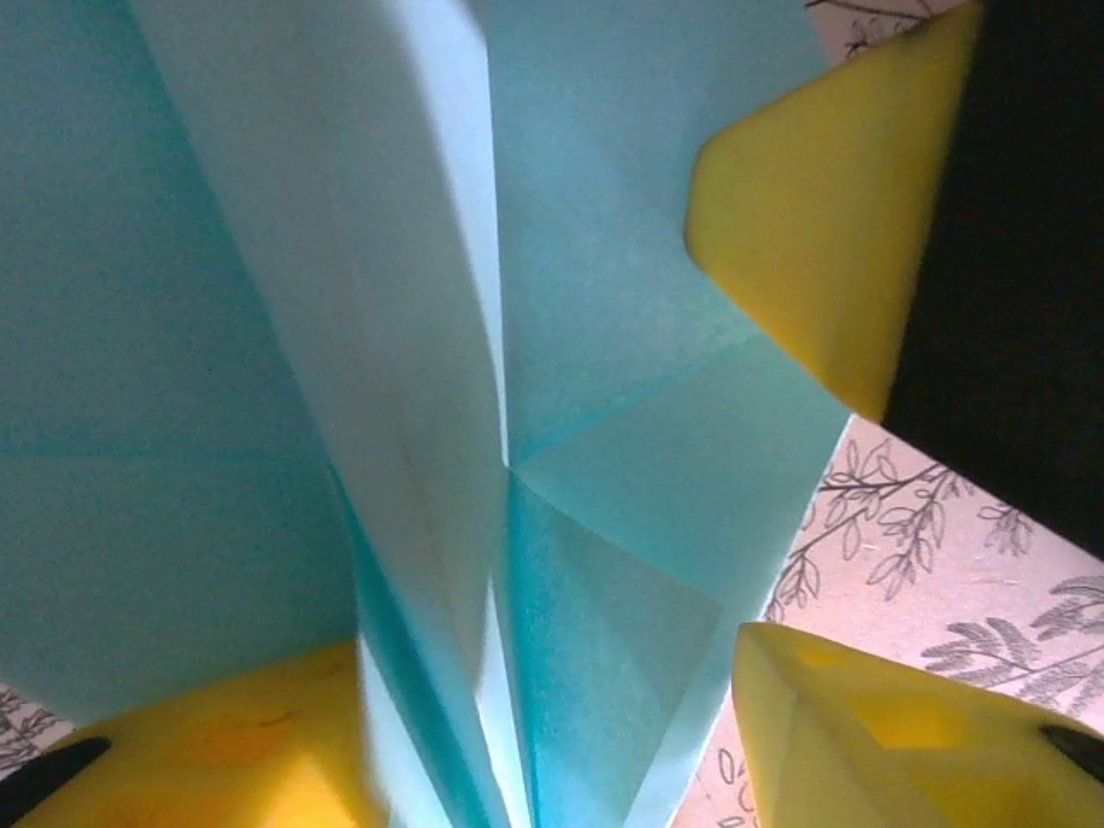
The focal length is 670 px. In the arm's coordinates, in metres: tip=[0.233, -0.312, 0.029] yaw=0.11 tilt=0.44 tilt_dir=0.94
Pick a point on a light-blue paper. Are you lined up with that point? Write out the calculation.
Light-blue paper: at (577, 456)
Going straight down, the gripper lands at: (562, 648)
Gap right in the image ≈ 0.003 m
Gap up in the image ≈ 0.028 m
Image right, in the arm's axes = (cos(yaw), sin(yaw)) = (cos(0.11), sin(0.11)) = (0.994, 0.110)
Image up, in the arm's axes = (-sin(yaw), cos(yaw)) = (-0.110, 0.994)
Move = gap right × image right + gap up × image up = 0.003 × (0.994, 0.110) + 0.028 × (-0.110, 0.994) = (0.000, 0.028) m
Target = tip + move = (0.233, -0.312) + (0.000, 0.028) = (0.233, -0.284) m
Length of the move = √(0.000² + 0.028²) = 0.028 m
Lined up (within 0.02 m)? 0.028 ≥ 0.02, so no
